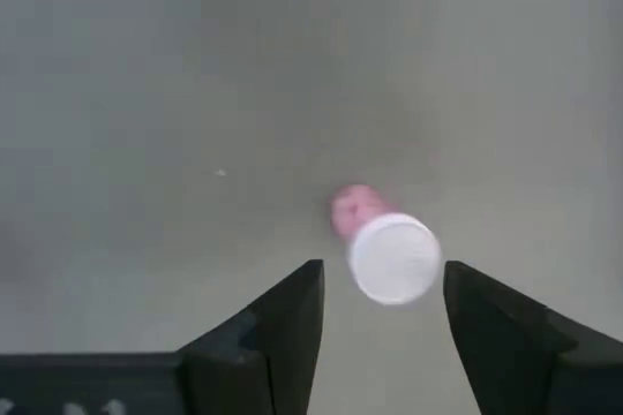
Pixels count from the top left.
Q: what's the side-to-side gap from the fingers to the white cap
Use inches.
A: right by 0.2
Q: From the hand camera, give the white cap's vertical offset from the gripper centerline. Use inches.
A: up by 0.4
